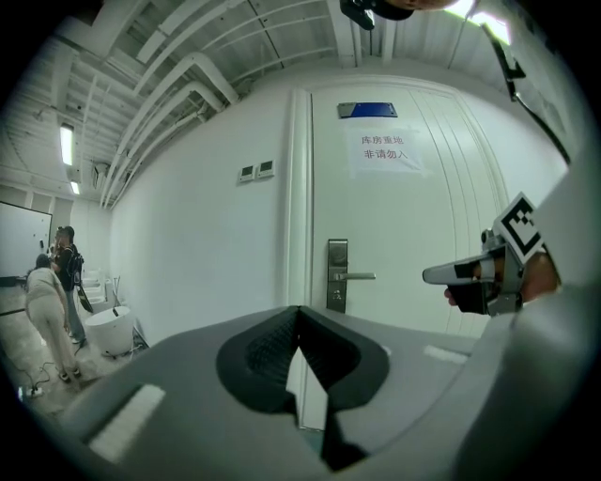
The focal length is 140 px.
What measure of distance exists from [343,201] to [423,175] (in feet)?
1.16

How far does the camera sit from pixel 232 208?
0.66m

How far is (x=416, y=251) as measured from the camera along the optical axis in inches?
16.64

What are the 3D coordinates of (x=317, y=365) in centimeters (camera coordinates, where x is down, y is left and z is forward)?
(8.7, -1.2, 7.9)

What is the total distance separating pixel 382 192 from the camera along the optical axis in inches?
18.52

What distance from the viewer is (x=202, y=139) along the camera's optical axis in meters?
0.84

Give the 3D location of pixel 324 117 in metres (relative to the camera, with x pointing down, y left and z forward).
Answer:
(-0.596, -0.113, 0.559)

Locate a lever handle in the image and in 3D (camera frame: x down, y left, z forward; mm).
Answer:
(355, 276), at (117, -173, 429)

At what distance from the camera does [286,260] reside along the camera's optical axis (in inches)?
20.81

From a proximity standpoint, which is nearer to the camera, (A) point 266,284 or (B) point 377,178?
(B) point 377,178

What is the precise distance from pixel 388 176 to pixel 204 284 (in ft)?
3.35

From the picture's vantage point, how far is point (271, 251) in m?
0.57

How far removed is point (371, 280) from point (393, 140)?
584 millimetres

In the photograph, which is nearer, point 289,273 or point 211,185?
point 289,273

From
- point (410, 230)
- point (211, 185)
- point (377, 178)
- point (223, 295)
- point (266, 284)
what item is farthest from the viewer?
point (211, 185)

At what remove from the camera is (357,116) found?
20.14 inches

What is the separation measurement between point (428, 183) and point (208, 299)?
3.837 ft

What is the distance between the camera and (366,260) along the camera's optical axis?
47.0 centimetres
